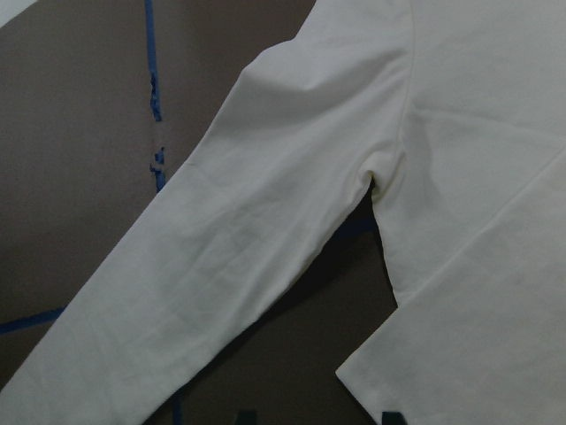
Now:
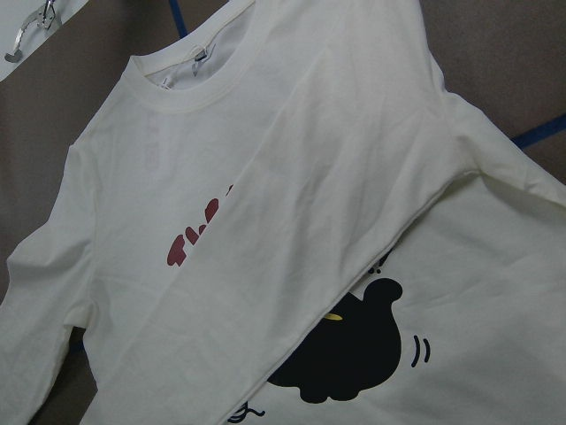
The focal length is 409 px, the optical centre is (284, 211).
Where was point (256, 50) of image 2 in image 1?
out of view
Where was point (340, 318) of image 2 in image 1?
out of view
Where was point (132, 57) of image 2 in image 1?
out of view
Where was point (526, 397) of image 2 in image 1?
out of view
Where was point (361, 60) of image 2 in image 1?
out of view
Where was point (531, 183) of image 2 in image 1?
out of view
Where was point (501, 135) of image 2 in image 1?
out of view
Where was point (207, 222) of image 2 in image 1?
out of view
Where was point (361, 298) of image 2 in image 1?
out of view
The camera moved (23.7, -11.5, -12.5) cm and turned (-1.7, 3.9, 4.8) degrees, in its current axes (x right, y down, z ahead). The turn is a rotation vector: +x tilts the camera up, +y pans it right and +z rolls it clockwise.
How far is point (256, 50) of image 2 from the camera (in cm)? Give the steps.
In image 1: out of view, so can't triangulate
Depth by eye: about 39.4 cm
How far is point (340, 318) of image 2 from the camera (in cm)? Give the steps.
In image 1: out of view, so can't triangulate
Depth by eye: about 32.4 cm
